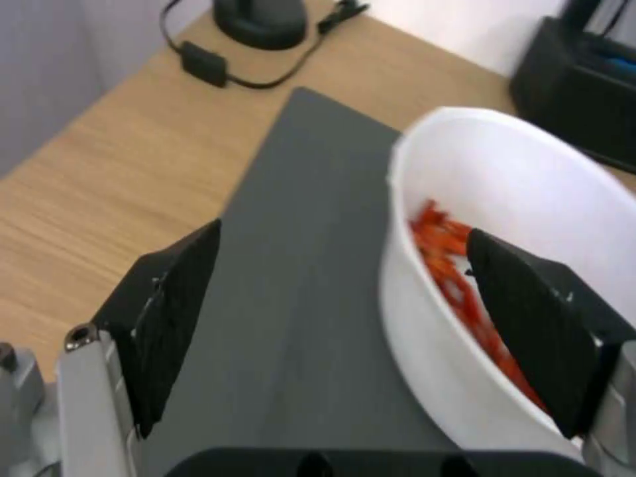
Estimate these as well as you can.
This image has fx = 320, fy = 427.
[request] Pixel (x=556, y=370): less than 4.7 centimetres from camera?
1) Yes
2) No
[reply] 2) No
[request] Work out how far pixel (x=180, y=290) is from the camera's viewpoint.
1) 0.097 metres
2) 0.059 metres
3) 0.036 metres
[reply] 1) 0.097 metres
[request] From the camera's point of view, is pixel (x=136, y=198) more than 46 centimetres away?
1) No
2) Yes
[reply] 1) No
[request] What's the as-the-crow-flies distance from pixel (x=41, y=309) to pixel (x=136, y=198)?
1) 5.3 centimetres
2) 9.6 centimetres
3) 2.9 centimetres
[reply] 2) 9.6 centimetres
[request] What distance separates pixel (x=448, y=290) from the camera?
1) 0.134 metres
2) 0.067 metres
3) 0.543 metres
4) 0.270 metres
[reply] 4) 0.270 metres
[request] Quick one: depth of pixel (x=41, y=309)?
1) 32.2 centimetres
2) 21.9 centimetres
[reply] 2) 21.9 centimetres
